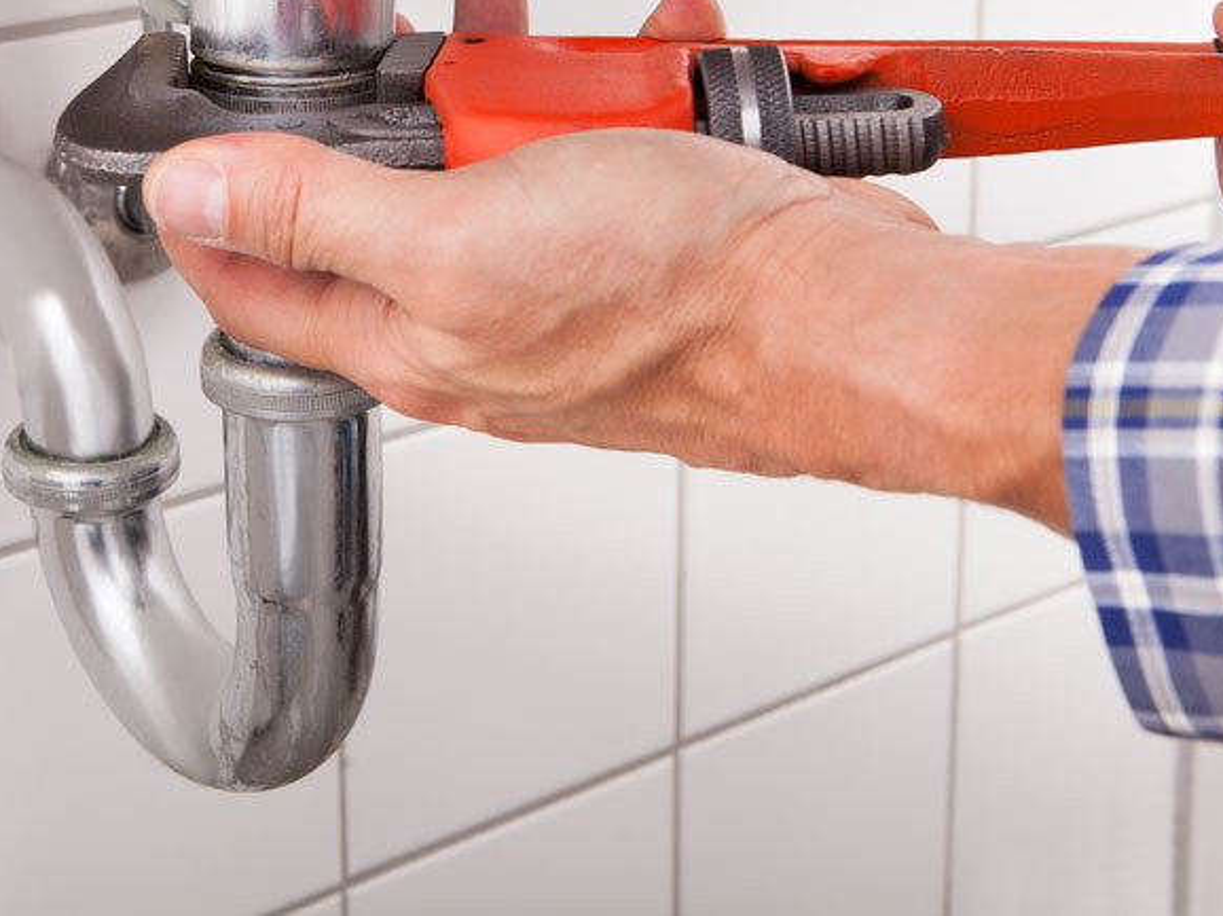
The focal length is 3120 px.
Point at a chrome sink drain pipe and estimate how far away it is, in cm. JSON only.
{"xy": [92, 354], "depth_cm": 71.5}
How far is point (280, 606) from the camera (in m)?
0.71
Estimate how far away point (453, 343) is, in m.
0.64
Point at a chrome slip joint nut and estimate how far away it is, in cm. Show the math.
Pixel: (92, 477)
Opposite edges: (5, 481), (178, 470)
Size in the image = √((178 - 5)² + (481 - 470)²) = 173 px
Physical size ≈ 4.0 cm
Depth = focal length × physical size / size in the image = 3120 × 4.0 / 173 = 72.1 cm
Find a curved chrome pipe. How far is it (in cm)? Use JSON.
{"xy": [128, 538], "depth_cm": 73.0}
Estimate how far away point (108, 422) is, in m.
0.72
